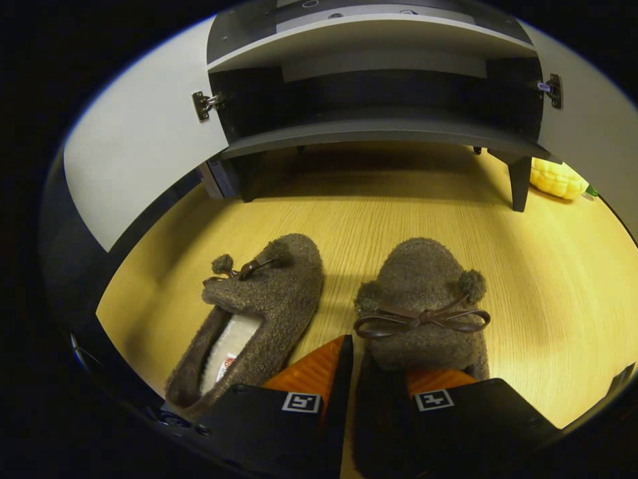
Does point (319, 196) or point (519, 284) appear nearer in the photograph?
point (519, 284)

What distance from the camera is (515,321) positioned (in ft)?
0.390

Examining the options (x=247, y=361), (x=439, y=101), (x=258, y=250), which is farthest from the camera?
(x=439, y=101)

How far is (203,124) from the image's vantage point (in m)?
0.240

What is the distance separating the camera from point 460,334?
82 mm

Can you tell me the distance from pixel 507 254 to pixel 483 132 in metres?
0.177

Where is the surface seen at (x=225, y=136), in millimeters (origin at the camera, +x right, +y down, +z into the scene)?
(-161, -184, 288)

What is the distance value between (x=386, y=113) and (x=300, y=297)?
1.116ft

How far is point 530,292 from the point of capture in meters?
0.131

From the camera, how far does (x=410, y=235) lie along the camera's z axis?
236 mm

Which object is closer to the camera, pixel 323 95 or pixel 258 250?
pixel 258 250

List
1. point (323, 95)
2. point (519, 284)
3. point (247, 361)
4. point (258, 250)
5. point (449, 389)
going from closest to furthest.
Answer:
point (449, 389)
point (247, 361)
point (519, 284)
point (258, 250)
point (323, 95)

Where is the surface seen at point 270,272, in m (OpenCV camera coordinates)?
(-0.040, 0.030, 0.169)

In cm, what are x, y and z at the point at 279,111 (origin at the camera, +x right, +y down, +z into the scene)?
(-11.2, -33.7, 42.0)

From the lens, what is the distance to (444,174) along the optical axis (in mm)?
321

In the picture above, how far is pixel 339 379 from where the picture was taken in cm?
8.5

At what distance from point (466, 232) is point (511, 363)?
0.590 ft

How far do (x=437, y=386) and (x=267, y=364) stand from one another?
108 mm

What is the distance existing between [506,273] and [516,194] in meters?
0.150

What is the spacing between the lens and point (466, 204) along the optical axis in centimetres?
25.1

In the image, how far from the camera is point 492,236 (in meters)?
0.199

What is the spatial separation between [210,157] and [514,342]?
445 mm

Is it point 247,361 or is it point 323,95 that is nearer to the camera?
point 247,361
